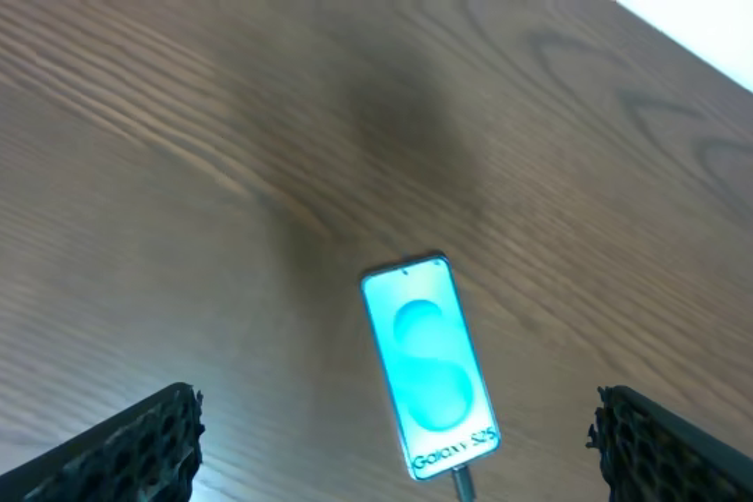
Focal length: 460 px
Query: If you measured the phone with a tape, what would you get along its longest side?
Result: 0.146 m
Query: What does the phone measure across?
Result: 0.066 m
Query: what depth is the phone at
Result: 0.317 m
